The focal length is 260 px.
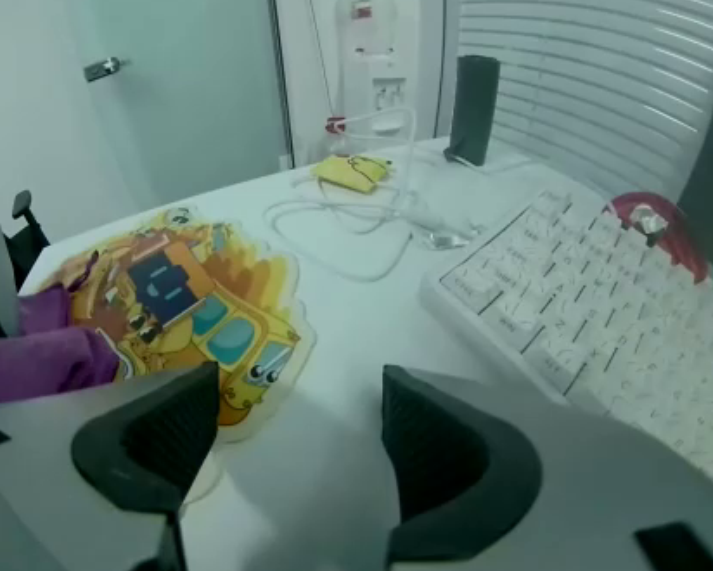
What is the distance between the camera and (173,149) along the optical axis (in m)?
0.940

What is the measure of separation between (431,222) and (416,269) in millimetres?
51

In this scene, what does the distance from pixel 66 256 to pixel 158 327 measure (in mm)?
166

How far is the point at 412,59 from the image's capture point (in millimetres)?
1270

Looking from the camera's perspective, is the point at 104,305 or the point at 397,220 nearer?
the point at 104,305

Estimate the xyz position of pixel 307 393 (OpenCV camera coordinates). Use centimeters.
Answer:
(-2.0, 4.9, 11.4)

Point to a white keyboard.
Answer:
[601,315]

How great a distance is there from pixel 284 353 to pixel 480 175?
271 millimetres

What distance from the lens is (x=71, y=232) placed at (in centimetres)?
86.6

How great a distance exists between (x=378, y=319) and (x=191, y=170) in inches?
53.88

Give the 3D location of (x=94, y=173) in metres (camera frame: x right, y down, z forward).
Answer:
(-1.258, -0.503, 0.785)

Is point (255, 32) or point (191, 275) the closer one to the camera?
point (191, 275)

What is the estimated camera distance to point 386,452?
0.324ft

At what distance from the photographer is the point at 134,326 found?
12.1 centimetres

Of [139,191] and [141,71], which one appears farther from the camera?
[139,191]

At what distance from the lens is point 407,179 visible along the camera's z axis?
0.255 meters

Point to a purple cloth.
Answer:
(33,360)

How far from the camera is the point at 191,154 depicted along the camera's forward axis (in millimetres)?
1000

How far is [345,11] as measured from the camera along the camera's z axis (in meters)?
0.992
